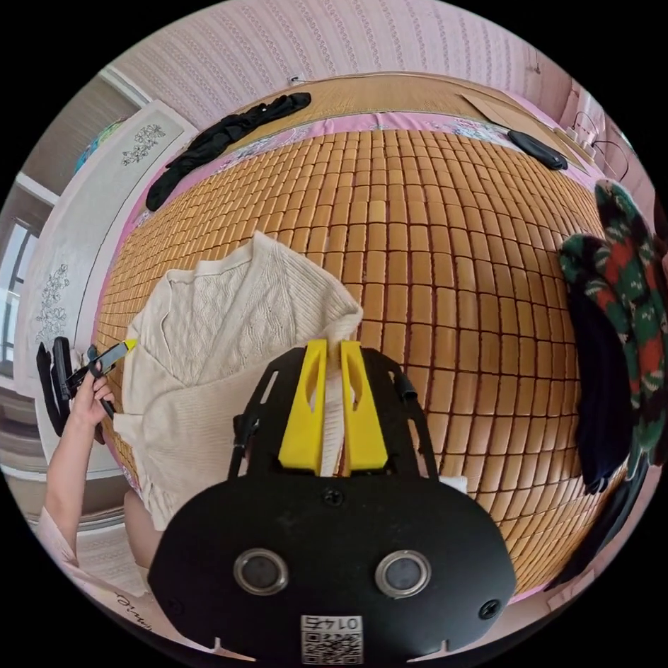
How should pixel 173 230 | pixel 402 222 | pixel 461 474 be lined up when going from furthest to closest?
pixel 173 230 → pixel 402 222 → pixel 461 474

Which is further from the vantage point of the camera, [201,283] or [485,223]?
[201,283]

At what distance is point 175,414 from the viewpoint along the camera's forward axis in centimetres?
21.6

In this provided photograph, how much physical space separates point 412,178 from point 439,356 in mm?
228

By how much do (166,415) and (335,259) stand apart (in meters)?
0.323

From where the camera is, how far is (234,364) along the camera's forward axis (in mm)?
211

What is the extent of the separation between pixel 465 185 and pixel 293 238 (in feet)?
0.779

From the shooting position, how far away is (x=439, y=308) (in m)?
0.167

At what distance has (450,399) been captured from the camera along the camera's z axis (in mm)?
149

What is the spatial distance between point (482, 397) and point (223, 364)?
274 mm

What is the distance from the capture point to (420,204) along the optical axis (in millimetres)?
193

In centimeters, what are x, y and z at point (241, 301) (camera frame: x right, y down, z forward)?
(-11.0, -3.9, 22.2)

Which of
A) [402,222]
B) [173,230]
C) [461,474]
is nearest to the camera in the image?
[461,474]

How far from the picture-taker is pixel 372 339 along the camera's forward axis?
178 millimetres

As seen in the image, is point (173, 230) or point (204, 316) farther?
point (173, 230)

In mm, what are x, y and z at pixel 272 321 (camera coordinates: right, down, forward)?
(-65, -13, 205)

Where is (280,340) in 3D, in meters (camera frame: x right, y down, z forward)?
(-0.055, 0.006, 0.199)

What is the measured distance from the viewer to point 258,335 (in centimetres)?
20.7

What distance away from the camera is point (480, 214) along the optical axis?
6.73 inches

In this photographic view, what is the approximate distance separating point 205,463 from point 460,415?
0.982 feet

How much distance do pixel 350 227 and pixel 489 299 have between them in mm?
165

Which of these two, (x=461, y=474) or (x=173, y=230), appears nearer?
(x=461, y=474)

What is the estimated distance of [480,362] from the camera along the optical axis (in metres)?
0.147
